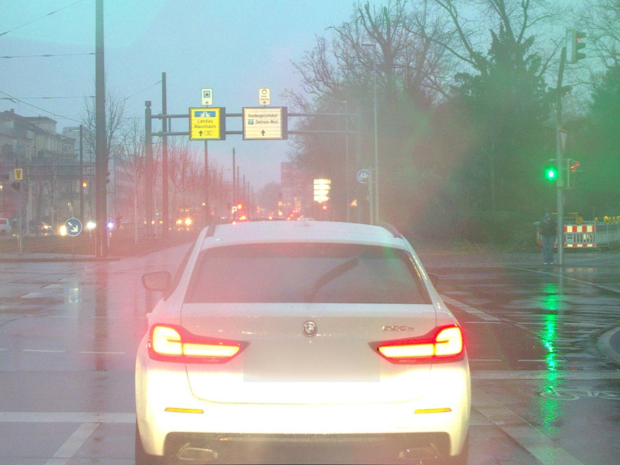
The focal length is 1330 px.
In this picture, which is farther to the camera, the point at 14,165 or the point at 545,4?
the point at 14,165

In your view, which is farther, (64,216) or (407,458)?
(64,216)

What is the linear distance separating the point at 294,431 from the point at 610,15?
11442 mm

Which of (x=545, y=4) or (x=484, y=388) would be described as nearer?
(x=484, y=388)

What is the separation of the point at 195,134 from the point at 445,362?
6315cm

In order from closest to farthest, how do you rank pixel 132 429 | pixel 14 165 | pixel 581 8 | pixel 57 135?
1. pixel 132 429
2. pixel 581 8
3. pixel 57 135
4. pixel 14 165

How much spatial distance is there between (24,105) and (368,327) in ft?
142

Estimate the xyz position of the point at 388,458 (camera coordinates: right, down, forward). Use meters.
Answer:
(0.38, 1.08, 6.41)

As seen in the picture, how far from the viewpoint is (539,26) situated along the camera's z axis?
16.7 metres

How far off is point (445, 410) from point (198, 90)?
63.5 metres

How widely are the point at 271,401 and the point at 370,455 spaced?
541 mm

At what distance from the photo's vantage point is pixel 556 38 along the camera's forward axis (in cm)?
1671

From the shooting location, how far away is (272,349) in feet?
21.1

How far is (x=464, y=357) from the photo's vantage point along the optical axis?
6517 mm

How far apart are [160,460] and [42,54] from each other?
143ft

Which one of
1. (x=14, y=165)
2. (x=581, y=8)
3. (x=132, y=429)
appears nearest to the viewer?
(x=132, y=429)

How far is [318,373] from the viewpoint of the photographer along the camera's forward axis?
21.1ft

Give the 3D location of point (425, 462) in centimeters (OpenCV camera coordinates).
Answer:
(56, 110, 642)

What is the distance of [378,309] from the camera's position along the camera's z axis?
21.3 feet

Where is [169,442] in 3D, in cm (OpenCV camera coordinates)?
(-68, 100, 639)

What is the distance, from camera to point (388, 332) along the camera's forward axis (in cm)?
645

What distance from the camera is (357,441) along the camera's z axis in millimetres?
6398

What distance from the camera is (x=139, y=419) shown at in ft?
21.2
